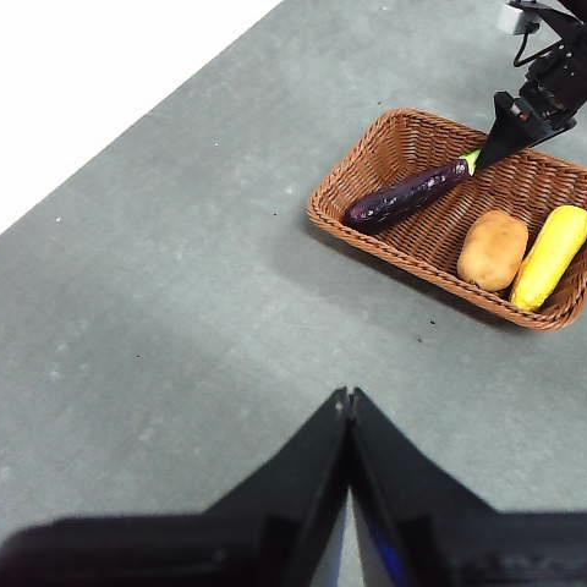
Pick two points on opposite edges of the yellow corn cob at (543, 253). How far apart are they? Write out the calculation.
True span: about 3.6 cm
Edge pixels: (532, 247), (566, 266)
Apparent span = sqrt((566 - 532)^2 + (266 - 247)^2) = 39 px
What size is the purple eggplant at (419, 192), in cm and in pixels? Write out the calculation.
True span: about 15.4 cm
Edge pixels: (345, 224), (473, 170)
Apparent span = sqrt((473 - 345)^2 + (224 - 170)^2) = 139 px
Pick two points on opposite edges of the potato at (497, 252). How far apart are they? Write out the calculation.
True span: about 6.0 cm
Edge pixels: (465, 239), (520, 261)
Apparent span = sqrt((520 - 465)^2 + (261 - 239)^2) = 59 px
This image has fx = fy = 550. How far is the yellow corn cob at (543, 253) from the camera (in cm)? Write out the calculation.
Distance from the camera = focal length * true span / apparent span = 550 * 3.6 / 39 = 50.8 cm
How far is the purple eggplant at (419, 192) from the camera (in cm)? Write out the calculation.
Distance from the camera = focal length * true span / apparent span = 550 * 15.4 / 139 = 60.9 cm
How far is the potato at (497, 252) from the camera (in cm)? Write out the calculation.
Distance from the camera = focal length * true span / apparent span = 550 * 6.0 / 59 = 55.9 cm
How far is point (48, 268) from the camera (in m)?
0.675
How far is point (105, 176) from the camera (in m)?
0.752
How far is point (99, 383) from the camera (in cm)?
57.8
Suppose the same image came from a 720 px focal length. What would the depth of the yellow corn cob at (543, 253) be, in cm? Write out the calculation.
Distance from the camera = focal length * true span / apparent span = 720 * 3.6 / 39 = 66.5 cm
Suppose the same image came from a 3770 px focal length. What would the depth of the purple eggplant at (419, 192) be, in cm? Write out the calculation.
Distance from the camera = focal length * true span / apparent span = 3770 * 15.4 / 139 = 417.7 cm
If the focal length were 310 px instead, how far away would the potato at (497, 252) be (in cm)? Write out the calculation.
Distance from the camera = focal length * true span / apparent span = 310 * 6.0 / 59 = 31.5 cm
